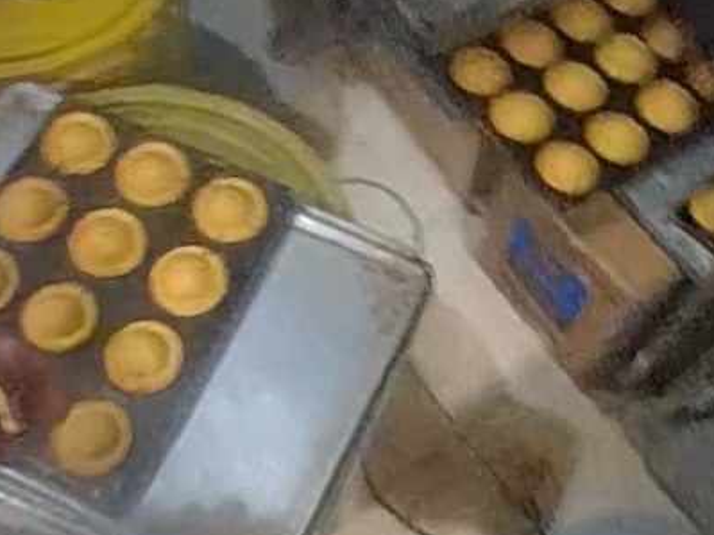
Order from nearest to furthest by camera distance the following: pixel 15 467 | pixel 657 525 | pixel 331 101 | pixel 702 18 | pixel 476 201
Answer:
1. pixel 15 467
2. pixel 702 18
3. pixel 657 525
4. pixel 476 201
5. pixel 331 101

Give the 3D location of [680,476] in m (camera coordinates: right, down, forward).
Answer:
(0.457, 0.295, 1.447)

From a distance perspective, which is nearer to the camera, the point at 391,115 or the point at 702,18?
the point at 702,18

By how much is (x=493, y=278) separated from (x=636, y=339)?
0.211m

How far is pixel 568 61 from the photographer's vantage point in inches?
50.67

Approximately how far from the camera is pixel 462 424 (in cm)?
150.0

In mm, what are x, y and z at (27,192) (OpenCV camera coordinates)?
(-312, -71, 968)

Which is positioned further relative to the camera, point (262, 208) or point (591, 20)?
point (591, 20)

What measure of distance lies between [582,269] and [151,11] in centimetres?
63.9

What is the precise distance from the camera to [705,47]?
1.269 meters

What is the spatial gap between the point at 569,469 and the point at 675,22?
0.634 metres

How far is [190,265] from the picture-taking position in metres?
0.940

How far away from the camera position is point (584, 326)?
1.396 meters

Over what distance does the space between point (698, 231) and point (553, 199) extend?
0.604 ft

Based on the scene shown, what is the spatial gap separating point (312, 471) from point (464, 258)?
0.717 m

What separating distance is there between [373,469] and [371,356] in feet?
2.119

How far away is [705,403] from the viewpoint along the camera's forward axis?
1.482 meters

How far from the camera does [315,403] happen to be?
885mm

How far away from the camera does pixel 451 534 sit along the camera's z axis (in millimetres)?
1487

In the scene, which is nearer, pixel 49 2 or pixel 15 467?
pixel 15 467

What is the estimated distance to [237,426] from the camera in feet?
2.878

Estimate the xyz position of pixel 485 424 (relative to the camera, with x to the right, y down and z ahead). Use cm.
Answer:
(18.8, 22.9, 149.3)

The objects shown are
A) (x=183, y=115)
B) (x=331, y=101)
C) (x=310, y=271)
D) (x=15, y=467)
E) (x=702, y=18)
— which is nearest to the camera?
(x=15, y=467)
